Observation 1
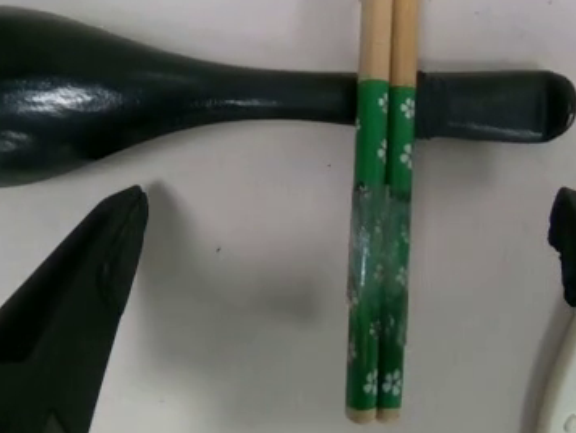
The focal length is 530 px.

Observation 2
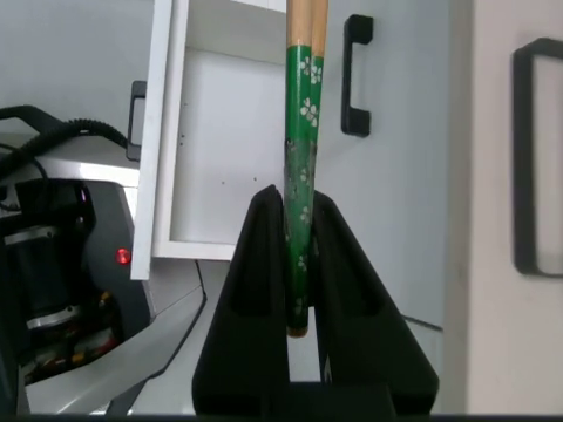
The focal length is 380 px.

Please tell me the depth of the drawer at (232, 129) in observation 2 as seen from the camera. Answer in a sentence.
The z-distance from the camera to the drawer at (232, 129) in observation 2 is 57.9 cm.
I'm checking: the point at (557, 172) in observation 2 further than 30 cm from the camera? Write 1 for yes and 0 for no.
0
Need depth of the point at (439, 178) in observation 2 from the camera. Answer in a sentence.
The depth of the point at (439, 178) in observation 2 is 23.6 cm.
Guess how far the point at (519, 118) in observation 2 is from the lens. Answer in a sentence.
The image puts the point at (519, 118) in observation 2 at a depth of 19.7 cm.
